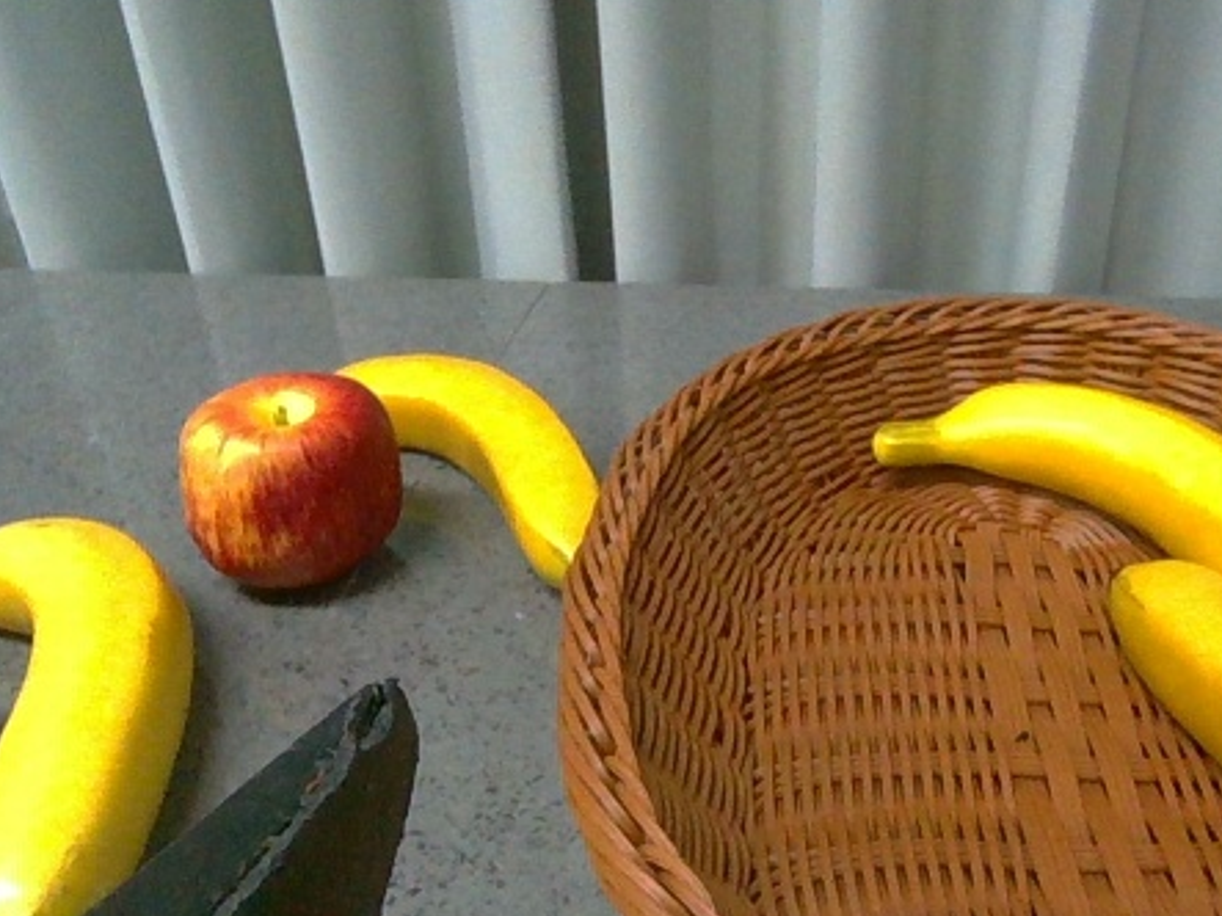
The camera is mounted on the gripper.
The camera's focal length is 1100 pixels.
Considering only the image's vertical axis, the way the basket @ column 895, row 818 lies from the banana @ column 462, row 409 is down.
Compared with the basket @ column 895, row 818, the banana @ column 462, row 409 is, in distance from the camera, farther.
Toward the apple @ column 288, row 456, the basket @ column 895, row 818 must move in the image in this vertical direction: up.
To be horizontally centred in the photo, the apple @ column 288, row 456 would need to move right.
